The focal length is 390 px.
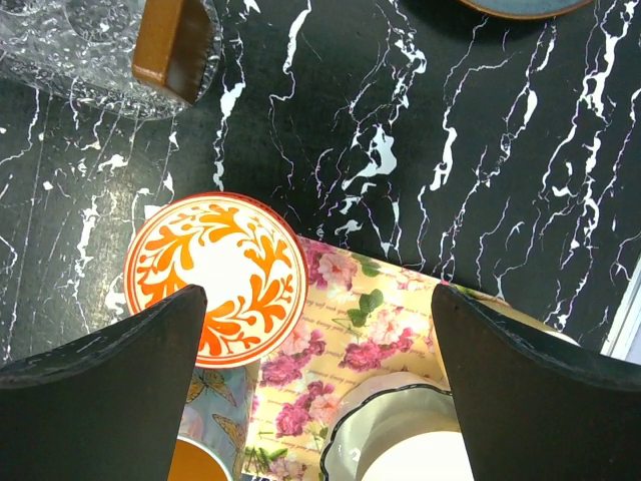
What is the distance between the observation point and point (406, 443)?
10.90 inches

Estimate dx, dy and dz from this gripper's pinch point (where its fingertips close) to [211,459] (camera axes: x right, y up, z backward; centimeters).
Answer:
(-6.6, -11.1, -8.6)

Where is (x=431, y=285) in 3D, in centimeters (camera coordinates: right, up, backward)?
(9.1, -3.4, -33.6)

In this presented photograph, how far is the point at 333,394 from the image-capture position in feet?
1.134

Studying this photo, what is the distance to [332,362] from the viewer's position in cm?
34.0

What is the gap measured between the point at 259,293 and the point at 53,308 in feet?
0.570

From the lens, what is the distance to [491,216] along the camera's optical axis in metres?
0.335

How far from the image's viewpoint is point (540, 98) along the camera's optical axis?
321 millimetres

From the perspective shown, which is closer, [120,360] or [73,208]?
[120,360]

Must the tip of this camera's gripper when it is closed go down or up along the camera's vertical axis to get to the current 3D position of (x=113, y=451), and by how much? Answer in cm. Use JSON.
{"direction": "down", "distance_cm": 2.5}

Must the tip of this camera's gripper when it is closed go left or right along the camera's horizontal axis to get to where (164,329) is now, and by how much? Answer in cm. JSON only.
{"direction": "left", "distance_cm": 4.4}

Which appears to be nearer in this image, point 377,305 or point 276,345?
point 276,345

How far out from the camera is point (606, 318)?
0.364 metres

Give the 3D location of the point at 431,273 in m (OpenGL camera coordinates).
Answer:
(0.092, -0.024, -0.339)

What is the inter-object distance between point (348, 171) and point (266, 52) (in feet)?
0.358

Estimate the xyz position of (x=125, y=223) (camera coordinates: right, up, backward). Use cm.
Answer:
(-15.7, 1.6, -30.9)

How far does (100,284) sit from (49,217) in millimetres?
63

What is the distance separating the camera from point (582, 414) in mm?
64

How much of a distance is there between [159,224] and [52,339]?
6.62 inches

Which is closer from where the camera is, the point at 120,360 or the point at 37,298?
the point at 120,360

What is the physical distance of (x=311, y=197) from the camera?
1.045 ft

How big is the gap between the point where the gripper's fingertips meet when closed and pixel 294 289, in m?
0.119

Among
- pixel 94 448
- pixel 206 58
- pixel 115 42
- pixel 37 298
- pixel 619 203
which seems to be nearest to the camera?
pixel 94 448

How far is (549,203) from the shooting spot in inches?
13.30

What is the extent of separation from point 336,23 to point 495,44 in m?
0.128

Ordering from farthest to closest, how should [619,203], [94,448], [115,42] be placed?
[619,203], [115,42], [94,448]

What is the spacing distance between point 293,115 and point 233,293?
14.4 cm
